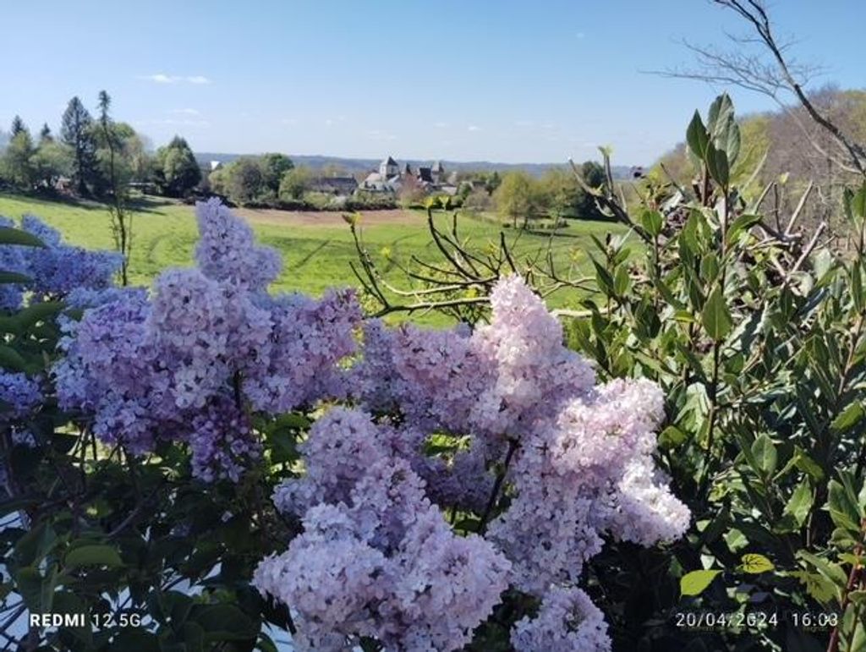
Let me know the depth of the lilac flower cluster at [506, 432].
[A] 0.568 m
[B] 1.102 m
[C] 0.293 m
[D] 2.137 m
Answer: B
What's the camera depth reading for the purple lilac blossom at [203, 350]?
[A] 1.066 m
[B] 0.229 m
[C] 0.494 m
Answer: A
Give me the depth of the point at [411, 488].
[A] 1.059 m
[B] 0.501 m
Answer: A
The purple lilac blossom at [203, 350] from the lilac flower cluster at [506, 432], distance?
[A] 0.281 m
[B] 0.464 m
Answer: A
The point at [411, 488] is how far from the point at [50, 281]?
[A] 0.321 m
[B] 0.506 m
[C] 1.260 m
[D] 0.799 m
Answer: B
Distance of the point at [88, 264] relative to the point at [732, 391]?
[A] 0.361 m
[B] 0.691 m
Answer: B
